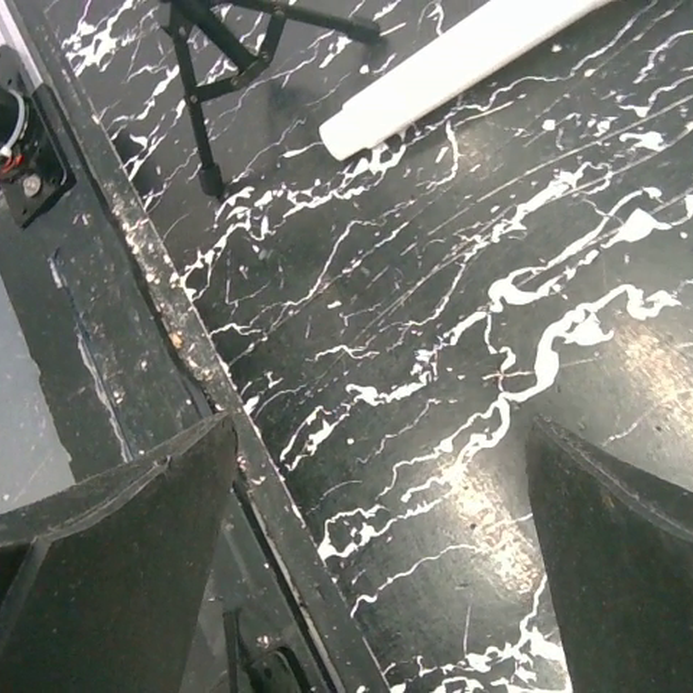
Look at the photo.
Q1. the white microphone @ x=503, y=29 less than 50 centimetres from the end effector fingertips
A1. yes

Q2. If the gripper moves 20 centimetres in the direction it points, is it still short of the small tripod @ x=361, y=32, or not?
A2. yes

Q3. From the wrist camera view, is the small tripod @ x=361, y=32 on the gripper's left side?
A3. yes

